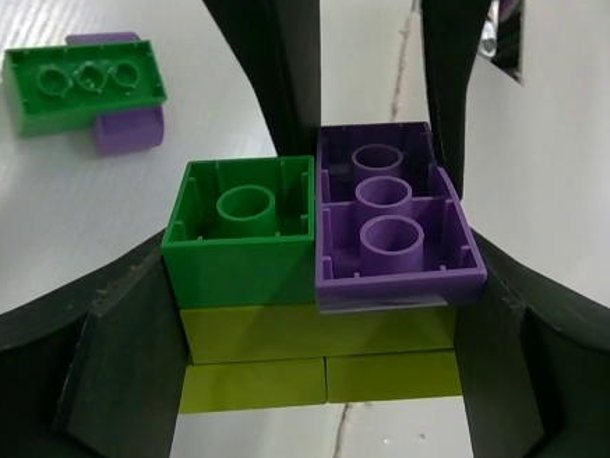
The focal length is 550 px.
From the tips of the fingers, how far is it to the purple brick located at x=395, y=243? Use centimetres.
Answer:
3.4 centimeters.
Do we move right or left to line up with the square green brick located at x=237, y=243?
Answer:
Left.
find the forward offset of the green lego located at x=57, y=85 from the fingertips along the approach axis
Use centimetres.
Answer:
10.3 centimeters.
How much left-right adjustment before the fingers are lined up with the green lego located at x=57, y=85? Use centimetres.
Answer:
Left: 12.2 centimeters.
